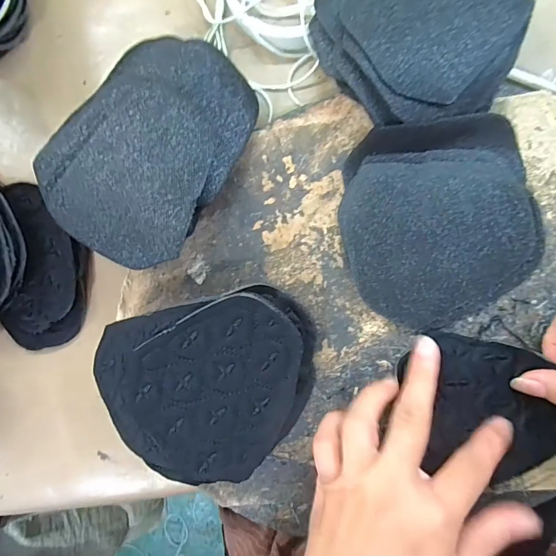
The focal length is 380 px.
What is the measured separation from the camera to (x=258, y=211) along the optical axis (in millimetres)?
259

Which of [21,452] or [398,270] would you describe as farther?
[21,452]

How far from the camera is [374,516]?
19.4cm

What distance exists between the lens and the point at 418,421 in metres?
0.215

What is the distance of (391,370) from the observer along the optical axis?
248 mm

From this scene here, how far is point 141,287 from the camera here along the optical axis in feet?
0.874

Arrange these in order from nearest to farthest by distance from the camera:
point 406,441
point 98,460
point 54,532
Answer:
point 406,441 → point 98,460 → point 54,532

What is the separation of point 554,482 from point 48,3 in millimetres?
475

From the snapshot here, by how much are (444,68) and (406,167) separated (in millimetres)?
57

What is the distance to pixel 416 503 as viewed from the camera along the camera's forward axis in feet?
0.634

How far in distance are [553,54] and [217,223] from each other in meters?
0.248

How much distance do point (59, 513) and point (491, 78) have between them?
0.856 m

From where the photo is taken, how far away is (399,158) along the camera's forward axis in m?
0.242

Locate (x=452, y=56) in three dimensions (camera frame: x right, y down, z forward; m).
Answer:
(0.099, -0.127, 0.219)

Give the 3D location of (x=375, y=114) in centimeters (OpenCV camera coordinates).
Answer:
(5.8, -9.7, 22.8)

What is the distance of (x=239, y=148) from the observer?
246 millimetres

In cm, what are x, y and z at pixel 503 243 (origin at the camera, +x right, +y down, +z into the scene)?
(13.7, -2.1, 23.3)

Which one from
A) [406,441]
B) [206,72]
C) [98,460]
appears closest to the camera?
[406,441]

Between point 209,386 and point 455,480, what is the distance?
0.472ft

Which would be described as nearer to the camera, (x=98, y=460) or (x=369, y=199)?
(x=369, y=199)

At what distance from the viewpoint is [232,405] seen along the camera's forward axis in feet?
0.748

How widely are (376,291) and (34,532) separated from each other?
74.4 cm

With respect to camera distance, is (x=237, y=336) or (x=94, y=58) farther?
(x=94, y=58)
